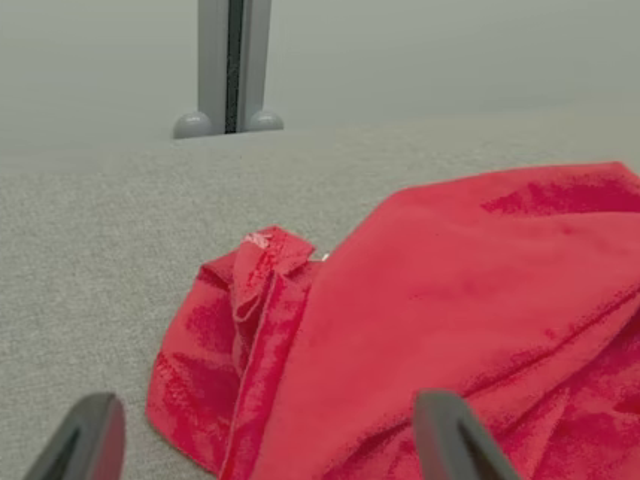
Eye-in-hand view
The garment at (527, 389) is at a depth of 192 mm.
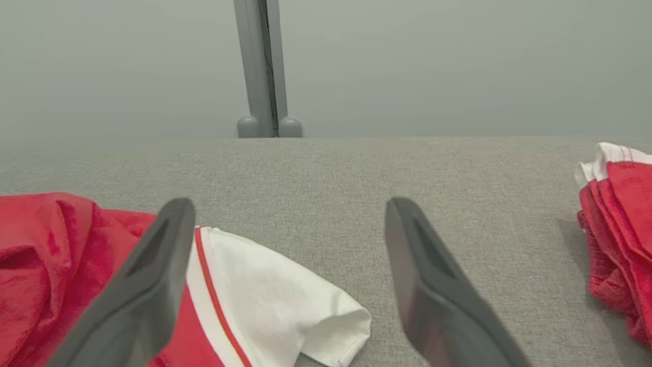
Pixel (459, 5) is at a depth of 675 mm.
